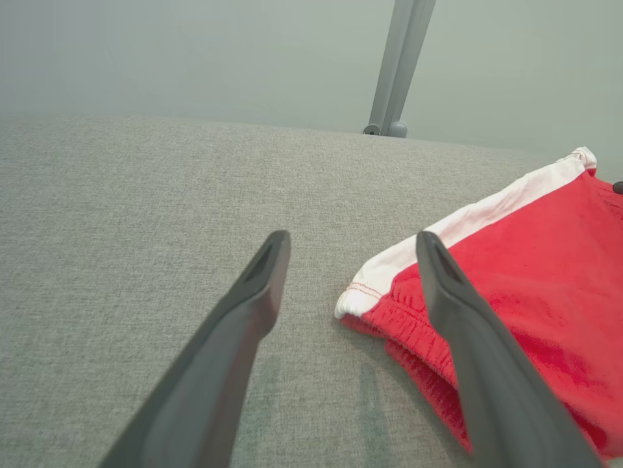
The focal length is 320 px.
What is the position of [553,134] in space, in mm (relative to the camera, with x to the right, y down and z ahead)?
(545, -223, 643)

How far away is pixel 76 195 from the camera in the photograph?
216 mm

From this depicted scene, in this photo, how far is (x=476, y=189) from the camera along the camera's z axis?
264 mm

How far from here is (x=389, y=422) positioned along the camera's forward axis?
13.9cm

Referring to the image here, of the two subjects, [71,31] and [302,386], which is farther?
[71,31]

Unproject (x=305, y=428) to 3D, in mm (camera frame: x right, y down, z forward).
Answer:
(-2, 83, 136)

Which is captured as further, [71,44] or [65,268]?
[71,44]

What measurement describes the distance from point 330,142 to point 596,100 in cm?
67.3

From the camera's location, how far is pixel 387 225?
223 millimetres

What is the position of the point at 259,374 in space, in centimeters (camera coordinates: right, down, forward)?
(-2.3, 6.4, 14.9)

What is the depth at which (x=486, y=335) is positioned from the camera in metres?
0.07

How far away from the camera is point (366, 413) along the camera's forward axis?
141 millimetres

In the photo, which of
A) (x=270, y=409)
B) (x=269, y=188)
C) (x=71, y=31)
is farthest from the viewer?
(x=71, y=31)

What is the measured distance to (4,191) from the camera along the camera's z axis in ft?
0.70

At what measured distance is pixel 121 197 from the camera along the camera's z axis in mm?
219

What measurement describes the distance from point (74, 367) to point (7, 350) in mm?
33

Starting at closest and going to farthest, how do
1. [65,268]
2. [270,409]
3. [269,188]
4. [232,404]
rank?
[232,404], [270,409], [65,268], [269,188]

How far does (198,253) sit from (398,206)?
0.14 m

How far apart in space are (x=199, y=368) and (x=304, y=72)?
0.55 meters

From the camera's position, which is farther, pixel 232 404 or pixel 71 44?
pixel 71 44

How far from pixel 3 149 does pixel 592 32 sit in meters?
0.83

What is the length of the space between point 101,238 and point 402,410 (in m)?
0.19

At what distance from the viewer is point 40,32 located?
1.483 feet
